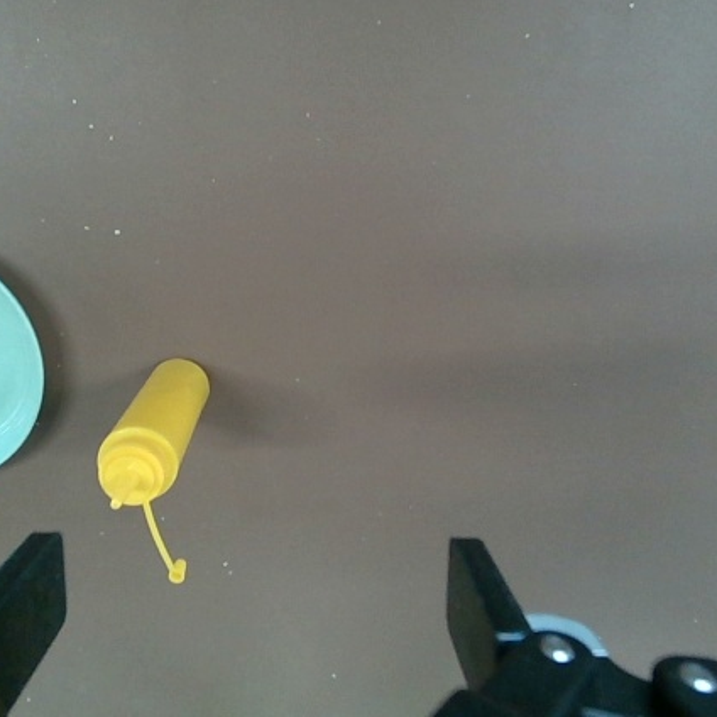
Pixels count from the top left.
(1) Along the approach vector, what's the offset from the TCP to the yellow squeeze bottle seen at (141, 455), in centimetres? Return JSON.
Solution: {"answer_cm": 21.0}
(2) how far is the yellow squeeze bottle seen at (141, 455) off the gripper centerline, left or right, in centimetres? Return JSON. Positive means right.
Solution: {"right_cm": -8.2}
